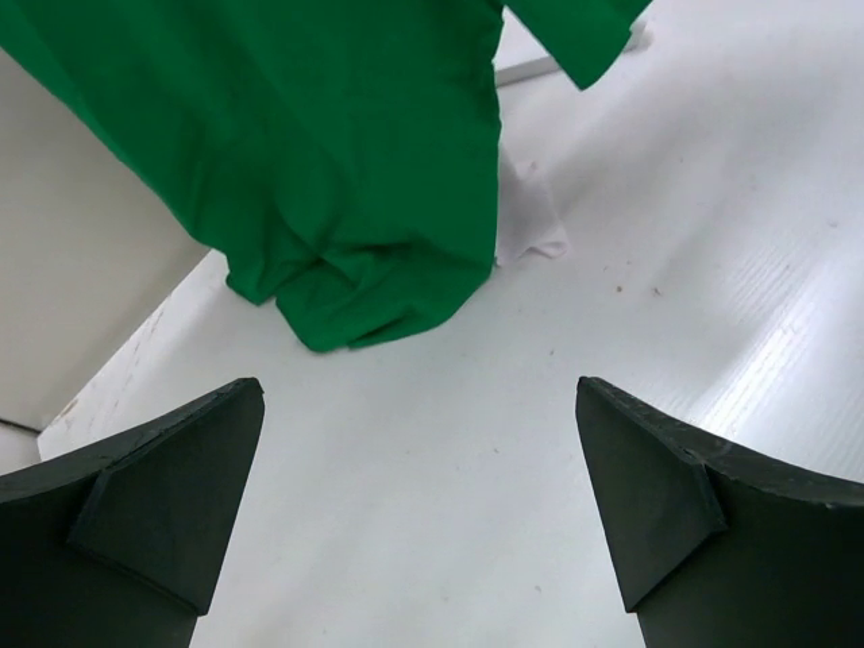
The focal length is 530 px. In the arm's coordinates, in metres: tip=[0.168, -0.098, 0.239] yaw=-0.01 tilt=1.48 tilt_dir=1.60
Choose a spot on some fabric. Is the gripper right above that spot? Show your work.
Fabric: at (316, 138)
Going straight down, the gripper lands at: (591, 544)
Gap right in the picture ~ -0.129 m
Gap up in the picture ~ 0.276 m
Picture right, in the arm's axes = (cos(yaw), sin(yaw)) = (cos(-0.01), sin(-0.01)) = (1.000, -0.010)
Picture up, in the arm's axes = (-sin(yaw), cos(yaw)) = (0.010, 1.000)
Move = gap right * picture right + gap up * picture up = -0.129 * (1.000, -0.010) + 0.276 * (0.010, 1.000) = (-0.126, 0.277) m
New position = tip + move = (0.168, -0.098) + (-0.126, 0.277) = (0.042, 0.179) m
Length of the move = sqrt((-0.126)**2 + 0.277**2) = 0.304 m
Lined up (within 0.02 m)? 0.304 >= 0.02, so no
